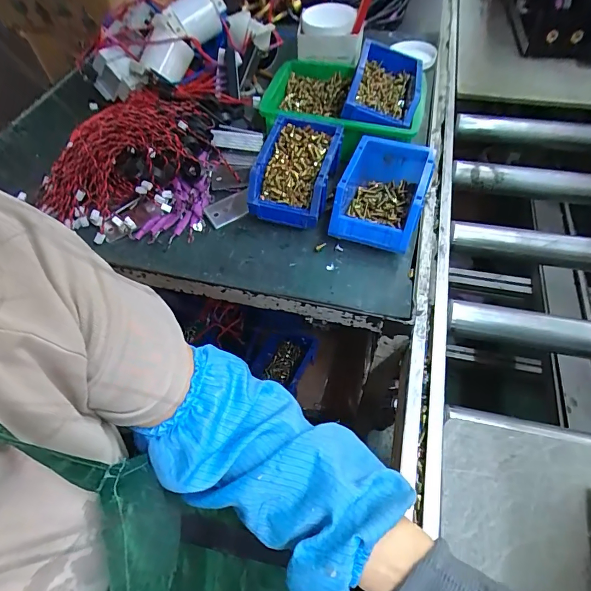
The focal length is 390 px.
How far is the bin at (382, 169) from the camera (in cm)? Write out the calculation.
Edges: (395, 140), (369, 246)
Physical size: about 15.6 cm
Size in pixels = sqrt((395 - 369)^2 + (246 - 140)^2) = 109 px
Distance = focal length * physical size / size in pixels = 390 * 15.6 / 109 = 55.8 cm
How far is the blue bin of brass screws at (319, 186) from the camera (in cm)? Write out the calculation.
Edges: (305, 121), (282, 225)
Physical size: about 15.8 cm
Size in pixels = sqrt((305 - 282)^2 + (225 - 121)^2) = 107 px
Distance = focal length * physical size / size in pixels = 390 * 15.8 / 107 = 57.6 cm
